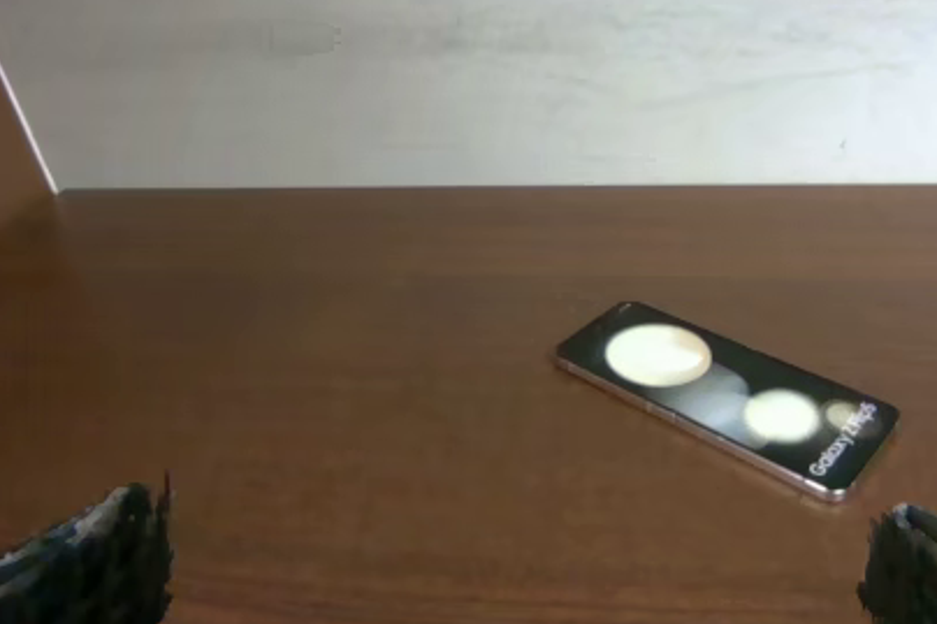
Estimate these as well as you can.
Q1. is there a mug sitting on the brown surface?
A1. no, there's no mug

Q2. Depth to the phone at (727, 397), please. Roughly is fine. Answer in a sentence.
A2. The distance from the camera to the phone at (727, 397) is 38 cm.

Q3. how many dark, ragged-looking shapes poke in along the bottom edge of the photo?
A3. there are two of them.

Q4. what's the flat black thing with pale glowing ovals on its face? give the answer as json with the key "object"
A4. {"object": "phone"}

